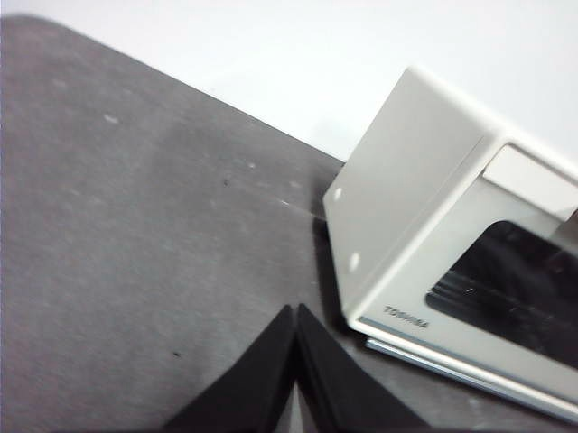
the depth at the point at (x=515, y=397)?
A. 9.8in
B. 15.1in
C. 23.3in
B

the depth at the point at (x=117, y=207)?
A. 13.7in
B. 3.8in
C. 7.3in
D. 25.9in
A

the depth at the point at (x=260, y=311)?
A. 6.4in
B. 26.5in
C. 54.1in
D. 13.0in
D

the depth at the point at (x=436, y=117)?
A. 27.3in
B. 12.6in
B

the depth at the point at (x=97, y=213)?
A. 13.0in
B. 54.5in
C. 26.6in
A

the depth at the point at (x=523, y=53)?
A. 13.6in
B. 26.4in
B

